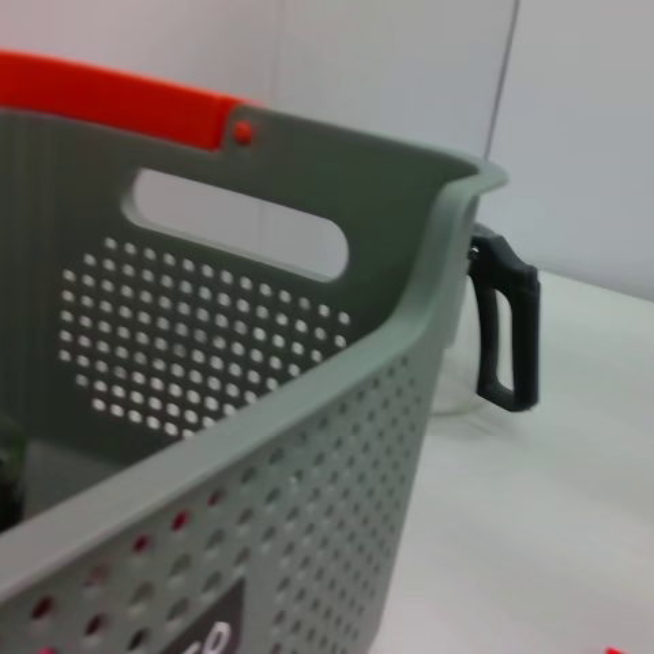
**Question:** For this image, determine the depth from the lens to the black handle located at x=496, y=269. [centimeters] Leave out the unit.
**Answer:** 48.7

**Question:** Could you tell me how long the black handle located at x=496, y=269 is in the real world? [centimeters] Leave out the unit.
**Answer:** 10.3

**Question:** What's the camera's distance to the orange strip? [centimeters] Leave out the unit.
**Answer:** 35.3

